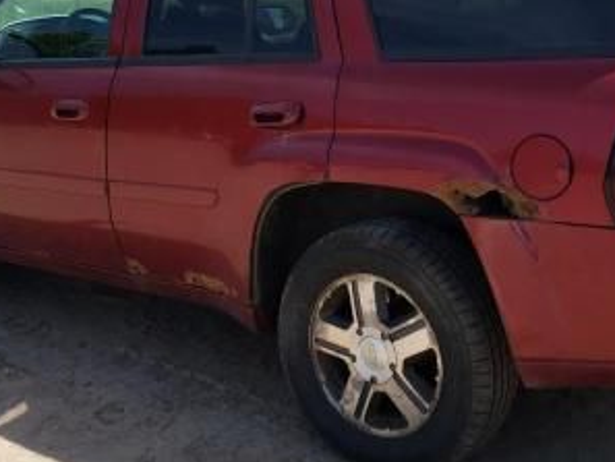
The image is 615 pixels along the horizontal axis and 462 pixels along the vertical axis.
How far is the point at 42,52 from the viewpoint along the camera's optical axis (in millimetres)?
4417

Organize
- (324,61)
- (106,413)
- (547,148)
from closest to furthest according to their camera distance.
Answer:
(547,148)
(324,61)
(106,413)

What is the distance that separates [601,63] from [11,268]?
3990mm

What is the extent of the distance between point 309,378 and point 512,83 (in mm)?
1241

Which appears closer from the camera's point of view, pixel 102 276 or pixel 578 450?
pixel 578 450

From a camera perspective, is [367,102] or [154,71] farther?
[154,71]

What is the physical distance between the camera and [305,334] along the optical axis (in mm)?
3555

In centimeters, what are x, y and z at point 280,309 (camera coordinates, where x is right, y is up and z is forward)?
(-9, -26, 362)

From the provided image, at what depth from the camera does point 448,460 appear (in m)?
3.31

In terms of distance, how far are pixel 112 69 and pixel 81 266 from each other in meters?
0.86

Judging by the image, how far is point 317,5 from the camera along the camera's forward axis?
345cm

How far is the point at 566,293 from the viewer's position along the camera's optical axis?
2947mm

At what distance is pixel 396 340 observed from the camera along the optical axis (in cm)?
333

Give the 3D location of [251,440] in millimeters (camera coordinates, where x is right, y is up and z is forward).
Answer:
(-194, -729, 3777)

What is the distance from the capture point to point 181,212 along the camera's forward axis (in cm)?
386

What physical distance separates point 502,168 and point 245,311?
1.24m

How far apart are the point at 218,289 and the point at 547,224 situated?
1389 millimetres

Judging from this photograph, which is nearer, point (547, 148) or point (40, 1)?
point (547, 148)

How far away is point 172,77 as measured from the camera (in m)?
3.84

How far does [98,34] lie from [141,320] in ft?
4.80

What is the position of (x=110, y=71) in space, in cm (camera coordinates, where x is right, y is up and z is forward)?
(-76, 62, 406)

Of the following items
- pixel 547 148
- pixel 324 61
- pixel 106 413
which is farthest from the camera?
pixel 106 413

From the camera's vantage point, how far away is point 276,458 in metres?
3.63
